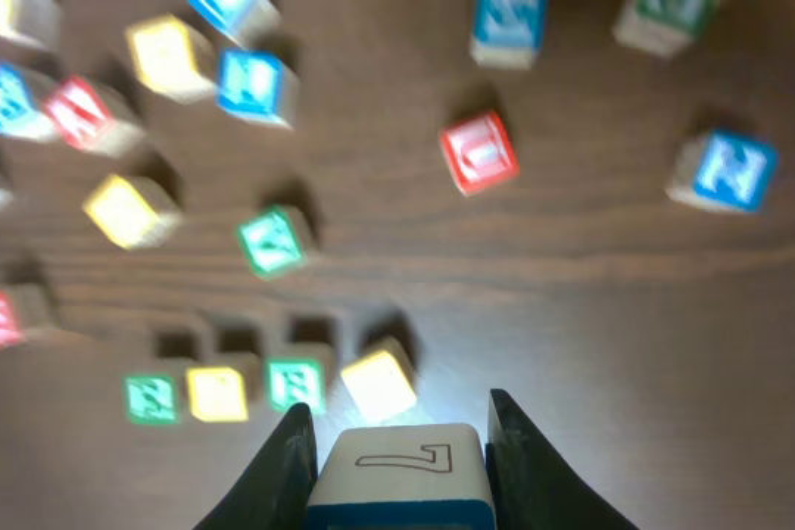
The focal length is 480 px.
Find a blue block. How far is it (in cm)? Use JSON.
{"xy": [738, 161], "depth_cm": 22.2}
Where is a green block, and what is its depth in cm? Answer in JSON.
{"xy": [149, 389], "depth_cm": 27.8}
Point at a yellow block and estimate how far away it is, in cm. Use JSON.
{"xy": [215, 383], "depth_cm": 27.2}
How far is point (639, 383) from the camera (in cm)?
26.8
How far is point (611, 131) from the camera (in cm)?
25.6
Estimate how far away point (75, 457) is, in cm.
32.5
